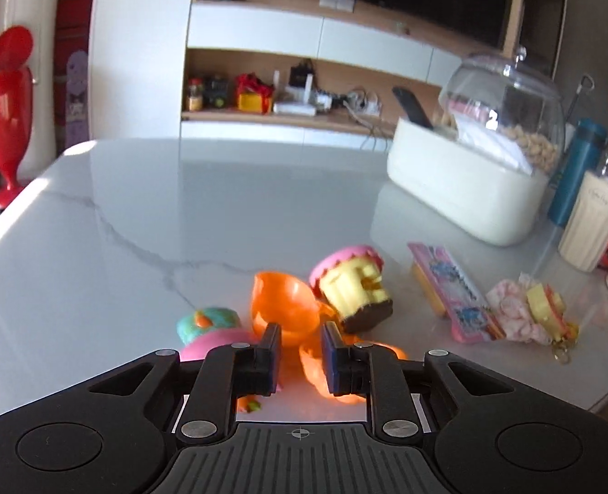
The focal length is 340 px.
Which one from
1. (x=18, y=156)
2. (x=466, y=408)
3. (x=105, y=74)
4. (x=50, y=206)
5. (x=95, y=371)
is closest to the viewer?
(x=466, y=408)

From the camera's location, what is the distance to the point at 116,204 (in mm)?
369

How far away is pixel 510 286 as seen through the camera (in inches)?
11.59

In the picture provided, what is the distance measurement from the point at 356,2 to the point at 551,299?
66.76 inches

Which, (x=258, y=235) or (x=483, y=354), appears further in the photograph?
(x=258, y=235)

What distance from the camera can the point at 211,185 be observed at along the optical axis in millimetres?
445

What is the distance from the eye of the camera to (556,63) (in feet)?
5.476

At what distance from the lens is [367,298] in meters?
0.228

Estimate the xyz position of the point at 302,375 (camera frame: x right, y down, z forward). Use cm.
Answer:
(-0.1, 8.6, 21.8)

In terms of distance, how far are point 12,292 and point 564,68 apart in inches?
118.86

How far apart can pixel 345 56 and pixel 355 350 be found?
1598 mm

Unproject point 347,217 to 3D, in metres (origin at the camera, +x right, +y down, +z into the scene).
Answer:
(0.054, -0.037, 0.427)

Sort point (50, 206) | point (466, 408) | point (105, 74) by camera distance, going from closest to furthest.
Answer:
point (466, 408)
point (50, 206)
point (105, 74)

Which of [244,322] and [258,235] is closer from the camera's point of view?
[244,322]

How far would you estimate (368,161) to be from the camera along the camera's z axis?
2.076 feet

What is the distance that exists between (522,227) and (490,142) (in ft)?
0.396

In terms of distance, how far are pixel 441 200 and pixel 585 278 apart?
0.291m

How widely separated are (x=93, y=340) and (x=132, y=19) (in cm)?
146.7

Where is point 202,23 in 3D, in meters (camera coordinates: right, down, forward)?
(-0.422, -0.944, 1.181)

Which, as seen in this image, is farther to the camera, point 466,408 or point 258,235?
point 258,235

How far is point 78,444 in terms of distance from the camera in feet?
0.153

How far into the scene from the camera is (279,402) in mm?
201

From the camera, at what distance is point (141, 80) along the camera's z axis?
1251 mm
